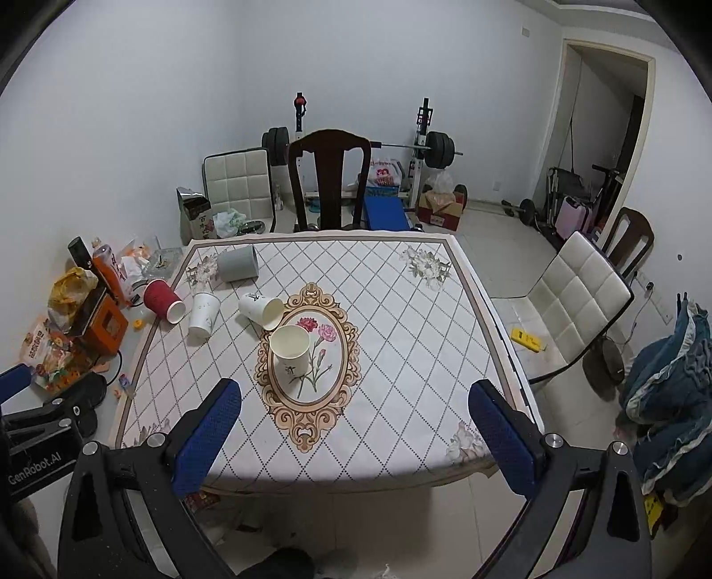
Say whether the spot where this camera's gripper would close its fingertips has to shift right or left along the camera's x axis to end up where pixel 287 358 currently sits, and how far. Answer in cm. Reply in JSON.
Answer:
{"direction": "left", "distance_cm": 11.2}

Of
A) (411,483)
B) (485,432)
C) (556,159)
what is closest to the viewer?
(485,432)

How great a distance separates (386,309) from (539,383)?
32.07 inches

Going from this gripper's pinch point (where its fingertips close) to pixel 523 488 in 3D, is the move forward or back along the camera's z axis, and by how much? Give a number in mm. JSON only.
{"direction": "back", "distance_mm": 69}

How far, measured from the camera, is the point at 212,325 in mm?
563

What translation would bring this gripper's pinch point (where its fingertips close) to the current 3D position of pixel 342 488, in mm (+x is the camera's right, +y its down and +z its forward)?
(-21, 285, 267)

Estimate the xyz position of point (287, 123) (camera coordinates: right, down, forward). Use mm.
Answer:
(-564, -1513, 1922)

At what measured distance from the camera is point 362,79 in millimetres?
1692

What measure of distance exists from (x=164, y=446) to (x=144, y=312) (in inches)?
29.57

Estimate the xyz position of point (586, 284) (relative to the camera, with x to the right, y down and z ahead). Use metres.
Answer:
(0.911, -0.071, 0.786)

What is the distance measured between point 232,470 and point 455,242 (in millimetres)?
879

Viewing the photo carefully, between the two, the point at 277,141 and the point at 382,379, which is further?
the point at 277,141

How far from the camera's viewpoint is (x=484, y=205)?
8.710 ft

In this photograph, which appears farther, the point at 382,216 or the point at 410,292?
the point at 382,216

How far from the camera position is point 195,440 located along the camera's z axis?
0.241 ft

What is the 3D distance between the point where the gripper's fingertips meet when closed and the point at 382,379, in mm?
412

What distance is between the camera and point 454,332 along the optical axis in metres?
0.606

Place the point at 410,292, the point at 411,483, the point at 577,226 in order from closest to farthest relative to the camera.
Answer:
the point at 411,483 → the point at 410,292 → the point at 577,226

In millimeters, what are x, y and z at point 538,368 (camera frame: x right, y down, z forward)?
(706, 253, 859)

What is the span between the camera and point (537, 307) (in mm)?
1039

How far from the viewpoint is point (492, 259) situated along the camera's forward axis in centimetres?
202.8

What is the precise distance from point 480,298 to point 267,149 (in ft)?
4.266

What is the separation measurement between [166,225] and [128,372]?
0.798 meters

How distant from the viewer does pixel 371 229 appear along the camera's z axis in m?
1.759

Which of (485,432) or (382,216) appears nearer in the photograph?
(485,432)

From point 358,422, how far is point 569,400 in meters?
1.450

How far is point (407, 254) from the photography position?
2.611 feet
